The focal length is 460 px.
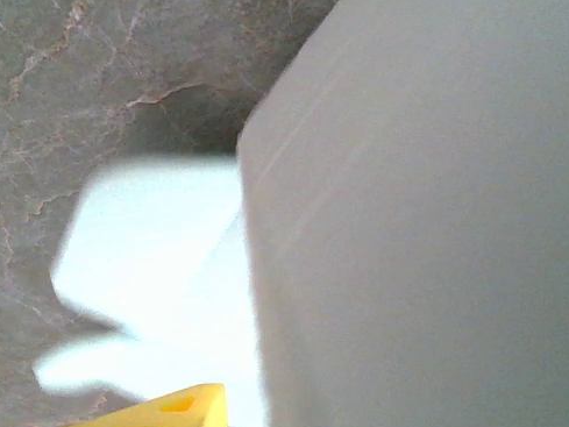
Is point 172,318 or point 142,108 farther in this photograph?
point 172,318

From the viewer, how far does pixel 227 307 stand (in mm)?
187

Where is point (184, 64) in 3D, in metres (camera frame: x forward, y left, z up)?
(0.116, 0.025, 0.038)

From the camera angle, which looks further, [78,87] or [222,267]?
[222,267]

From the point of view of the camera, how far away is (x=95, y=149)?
0.139 m

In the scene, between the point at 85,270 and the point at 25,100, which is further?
the point at 85,270

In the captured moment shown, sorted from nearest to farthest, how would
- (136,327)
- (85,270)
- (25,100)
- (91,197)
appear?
(25,100), (91,197), (85,270), (136,327)

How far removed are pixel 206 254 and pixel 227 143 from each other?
50 mm

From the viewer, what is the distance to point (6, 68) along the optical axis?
0.123 metres

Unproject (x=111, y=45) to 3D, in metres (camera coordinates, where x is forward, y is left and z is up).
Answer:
(0.115, 0.043, 0.042)

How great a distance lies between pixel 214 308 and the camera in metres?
0.189

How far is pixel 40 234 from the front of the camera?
0.556 feet

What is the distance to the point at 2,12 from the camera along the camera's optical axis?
0.369ft

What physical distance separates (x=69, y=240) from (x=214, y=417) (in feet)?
0.370

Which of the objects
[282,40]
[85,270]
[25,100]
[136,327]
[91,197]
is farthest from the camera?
[136,327]

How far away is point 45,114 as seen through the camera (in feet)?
0.433

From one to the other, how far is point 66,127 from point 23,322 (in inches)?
5.03

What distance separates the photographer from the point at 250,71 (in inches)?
4.55

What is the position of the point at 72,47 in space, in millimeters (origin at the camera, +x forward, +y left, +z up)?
(117, 54, 42)

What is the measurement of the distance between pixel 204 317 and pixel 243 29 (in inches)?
4.90

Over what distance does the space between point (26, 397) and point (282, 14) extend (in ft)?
0.930

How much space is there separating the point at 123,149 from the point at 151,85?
0.083ft

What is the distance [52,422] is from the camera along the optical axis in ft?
0.995
